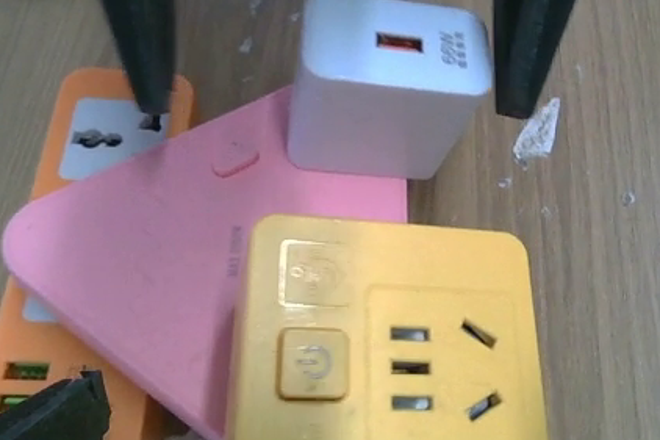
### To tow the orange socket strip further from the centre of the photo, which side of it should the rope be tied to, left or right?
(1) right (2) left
2

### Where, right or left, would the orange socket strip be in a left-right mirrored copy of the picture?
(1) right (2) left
1

